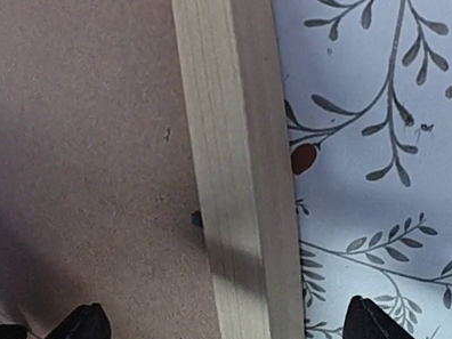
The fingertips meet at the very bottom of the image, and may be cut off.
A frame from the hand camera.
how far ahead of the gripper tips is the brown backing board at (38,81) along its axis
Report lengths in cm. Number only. 9.8
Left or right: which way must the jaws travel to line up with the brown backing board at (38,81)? left
